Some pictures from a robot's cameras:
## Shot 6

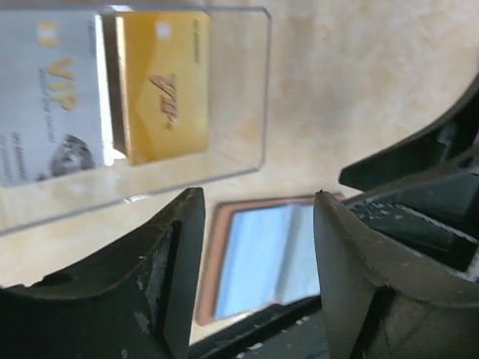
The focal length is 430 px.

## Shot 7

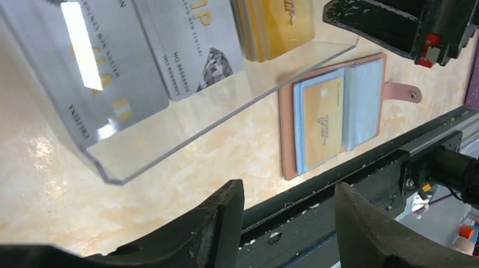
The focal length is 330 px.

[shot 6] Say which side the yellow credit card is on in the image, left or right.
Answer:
left
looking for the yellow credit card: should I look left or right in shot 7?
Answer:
right
